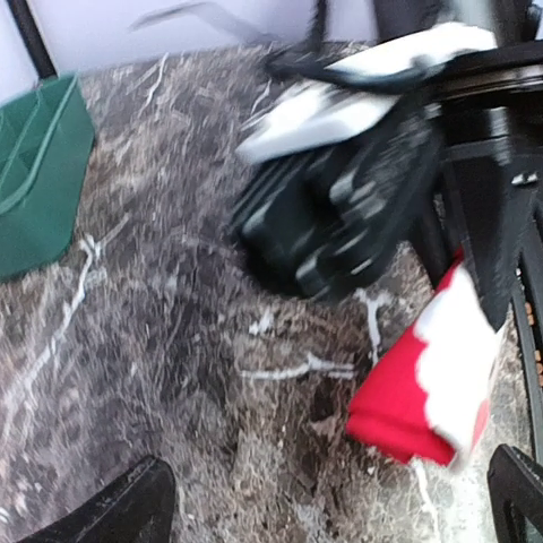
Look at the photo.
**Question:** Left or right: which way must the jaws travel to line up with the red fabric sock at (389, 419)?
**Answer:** Horizontally, the red fabric sock at (389, 419) is offset from the gripper to the right.

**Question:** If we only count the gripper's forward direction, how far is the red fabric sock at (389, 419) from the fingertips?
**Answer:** The approach-axis offset between the TCP and the red fabric sock at (389, 419) is 0.024 meters.

